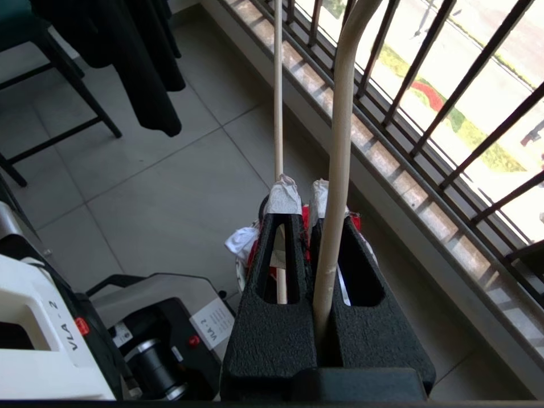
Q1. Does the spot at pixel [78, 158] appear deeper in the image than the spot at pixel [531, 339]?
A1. yes

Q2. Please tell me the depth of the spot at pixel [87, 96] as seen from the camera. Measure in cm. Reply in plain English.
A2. In this image, the depth of the spot at pixel [87, 96] is roughly 130 cm.

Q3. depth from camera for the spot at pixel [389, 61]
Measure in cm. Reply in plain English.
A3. Along the camera's viewing axis, the spot at pixel [389, 61] is 103 cm out.

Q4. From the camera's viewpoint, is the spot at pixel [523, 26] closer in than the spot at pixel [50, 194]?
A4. yes

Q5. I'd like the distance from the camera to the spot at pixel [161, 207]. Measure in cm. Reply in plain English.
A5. From the lens, the spot at pixel [161, 207] is about 139 cm away.

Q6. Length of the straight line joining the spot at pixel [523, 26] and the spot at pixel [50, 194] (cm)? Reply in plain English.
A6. The distance of the spot at pixel [523, 26] from the spot at pixel [50, 194] is about 153 cm.

